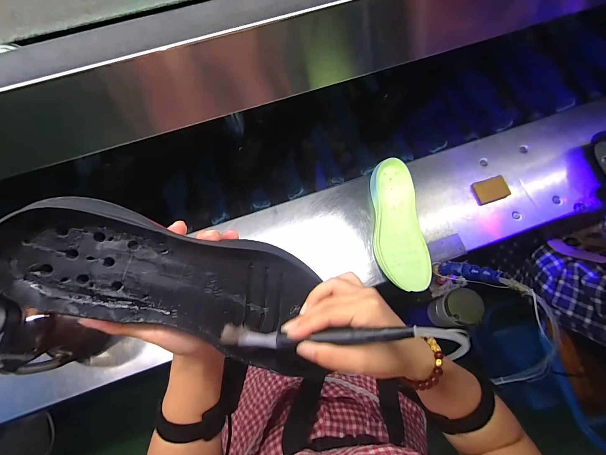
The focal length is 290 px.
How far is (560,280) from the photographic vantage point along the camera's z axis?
2.413 feet

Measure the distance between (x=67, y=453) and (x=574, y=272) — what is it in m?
1.826

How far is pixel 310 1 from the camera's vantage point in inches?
10.30

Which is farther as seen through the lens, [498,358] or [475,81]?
[498,358]

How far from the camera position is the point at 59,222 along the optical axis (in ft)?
0.760

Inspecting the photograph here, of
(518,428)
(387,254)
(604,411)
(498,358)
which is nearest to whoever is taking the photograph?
(518,428)

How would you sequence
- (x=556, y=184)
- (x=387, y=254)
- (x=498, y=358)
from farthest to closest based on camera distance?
(x=498, y=358) > (x=556, y=184) > (x=387, y=254)

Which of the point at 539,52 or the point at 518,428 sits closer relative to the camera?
the point at 518,428

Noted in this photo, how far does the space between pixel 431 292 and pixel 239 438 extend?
0.482m

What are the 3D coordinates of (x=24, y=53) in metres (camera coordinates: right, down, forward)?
(-0.227, -0.142, 0.249)

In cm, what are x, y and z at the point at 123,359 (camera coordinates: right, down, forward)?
(-34.4, 25.6, 57.2)

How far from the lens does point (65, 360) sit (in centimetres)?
55.0

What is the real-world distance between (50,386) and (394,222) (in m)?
0.737

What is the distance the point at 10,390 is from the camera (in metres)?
0.569

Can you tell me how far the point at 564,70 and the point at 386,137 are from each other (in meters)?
0.624

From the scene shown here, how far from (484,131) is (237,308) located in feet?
2.593

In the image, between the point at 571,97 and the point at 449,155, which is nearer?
the point at 449,155

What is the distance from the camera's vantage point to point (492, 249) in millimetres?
1028

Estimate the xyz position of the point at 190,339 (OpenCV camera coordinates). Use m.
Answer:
(-0.103, 0.103, 0.271)

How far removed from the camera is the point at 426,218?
0.639 metres

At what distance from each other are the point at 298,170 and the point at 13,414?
772mm

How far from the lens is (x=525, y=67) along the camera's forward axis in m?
0.851

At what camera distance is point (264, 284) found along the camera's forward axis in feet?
0.977
